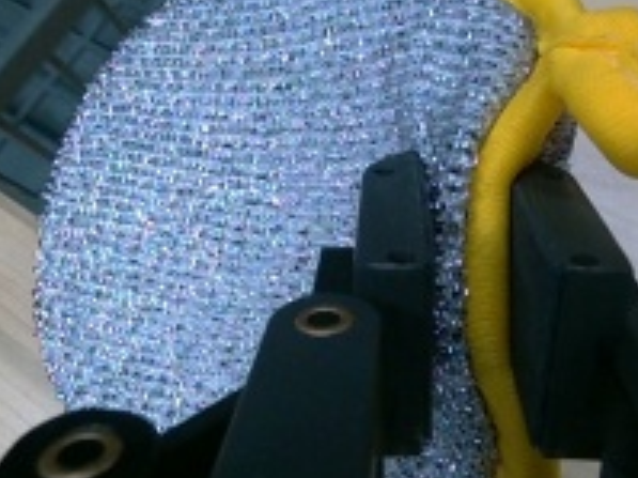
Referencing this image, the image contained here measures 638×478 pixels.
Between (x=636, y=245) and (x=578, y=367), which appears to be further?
(x=636, y=245)

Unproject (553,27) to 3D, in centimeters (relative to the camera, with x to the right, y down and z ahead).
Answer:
(3.2, -2.9, 9.0)

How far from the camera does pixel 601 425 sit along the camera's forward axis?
0.076 meters

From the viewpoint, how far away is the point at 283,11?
0.328 ft

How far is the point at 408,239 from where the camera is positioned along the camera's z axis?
7.7 centimetres

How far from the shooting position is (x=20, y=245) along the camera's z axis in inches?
10.96

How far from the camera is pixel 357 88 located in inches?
3.76

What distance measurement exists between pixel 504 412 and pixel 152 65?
0.235 ft

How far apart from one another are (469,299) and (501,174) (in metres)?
0.017

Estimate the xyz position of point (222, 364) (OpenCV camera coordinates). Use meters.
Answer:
(-0.014, 0.018, 0.105)

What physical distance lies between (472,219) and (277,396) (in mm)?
40

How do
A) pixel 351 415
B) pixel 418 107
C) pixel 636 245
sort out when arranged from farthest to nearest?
1. pixel 636 245
2. pixel 418 107
3. pixel 351 415

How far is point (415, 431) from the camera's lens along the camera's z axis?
0.078 meters

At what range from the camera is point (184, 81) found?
0.105m

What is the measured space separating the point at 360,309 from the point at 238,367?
0.038 metres

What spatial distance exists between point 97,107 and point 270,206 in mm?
34

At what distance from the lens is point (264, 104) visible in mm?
100

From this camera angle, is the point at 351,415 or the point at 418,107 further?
the point at 418,107

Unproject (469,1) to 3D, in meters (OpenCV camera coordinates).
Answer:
(0.020, -0.032, 0.091)

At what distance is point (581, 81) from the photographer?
3.20 inches

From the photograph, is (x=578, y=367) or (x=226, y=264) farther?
(x=226, y=264)

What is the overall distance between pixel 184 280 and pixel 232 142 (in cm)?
2.2

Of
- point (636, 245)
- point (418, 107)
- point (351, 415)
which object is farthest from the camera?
point (636, 245)
